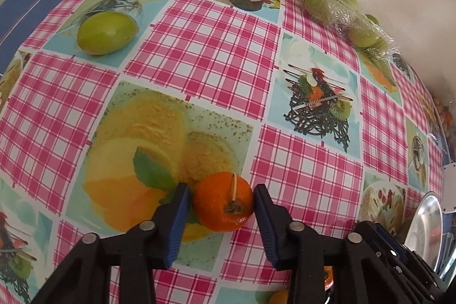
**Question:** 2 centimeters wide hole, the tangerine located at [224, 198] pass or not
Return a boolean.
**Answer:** false

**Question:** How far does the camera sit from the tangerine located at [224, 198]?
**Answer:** 10 centimeters

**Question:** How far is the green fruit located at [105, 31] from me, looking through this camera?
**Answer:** 12 centimeters

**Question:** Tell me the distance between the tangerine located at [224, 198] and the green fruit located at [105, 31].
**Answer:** 15 centimeters

